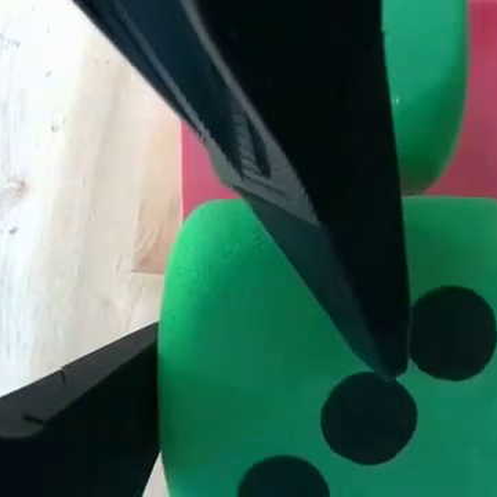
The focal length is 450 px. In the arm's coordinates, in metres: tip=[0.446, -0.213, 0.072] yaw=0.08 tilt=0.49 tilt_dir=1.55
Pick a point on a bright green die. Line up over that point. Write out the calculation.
Bright green die: pixel (282, 361)
Where the gripper would land: (352, 330)
Gap right in the picture ≈ -0.016 m
Gap up in the picture ≈ -0.005 m
Picture right, in the arm's axes = (cos(yaw), sin(yaw)) = (cos(0.08), sin(0.08)) = (0.997, 0.080)
Picture up, in the arm's axes = (-sin(yaw), cos(yaw)) = (-0.080, 0.997)
Move = gap right · picture right + gap up · picture up = -0.016 · (0.997, 0.080) + (-0.005) · (-0.080, 0.997) = (-0.016, -0.006) m
New position = tip + move = (0.446, -0.213) + (-0.016, -0.006) = (0.430, -0.219) m
Length of the move = √((-0.016)² + (-0.006)²) = 0.017 m
Lined up already (within 0.02 m)? 0.017 < 0.02, so yes
